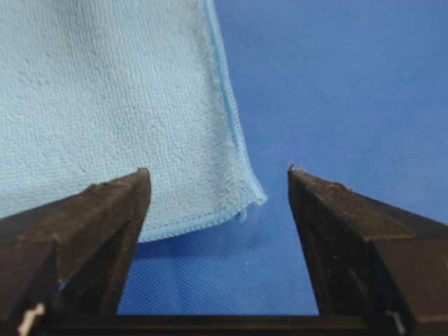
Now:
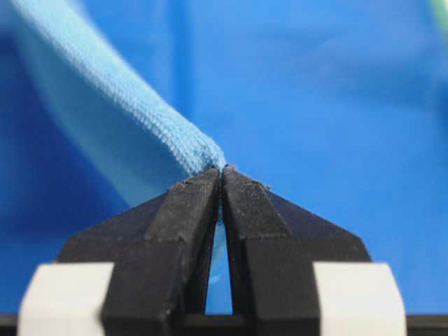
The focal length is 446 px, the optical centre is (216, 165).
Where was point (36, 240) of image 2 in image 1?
out of view
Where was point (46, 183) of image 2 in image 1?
out of view
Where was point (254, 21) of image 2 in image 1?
out of view
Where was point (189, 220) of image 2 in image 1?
on the gripper
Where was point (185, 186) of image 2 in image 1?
on the gripper
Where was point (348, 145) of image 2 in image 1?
out of view
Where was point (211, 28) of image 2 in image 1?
out of view
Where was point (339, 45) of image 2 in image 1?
out of view
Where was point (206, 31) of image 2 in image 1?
out of view
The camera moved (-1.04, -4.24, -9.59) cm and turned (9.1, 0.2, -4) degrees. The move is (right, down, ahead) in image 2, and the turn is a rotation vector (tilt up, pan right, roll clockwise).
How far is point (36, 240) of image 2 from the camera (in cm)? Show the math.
Match in image 1: out of view, so can't triangulate
Estimated depth ~ 28.8 cm
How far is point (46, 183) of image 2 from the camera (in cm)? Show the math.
Match in image 1: out of view, so can't triangulate
Estimated depth ~ 29.9 cm
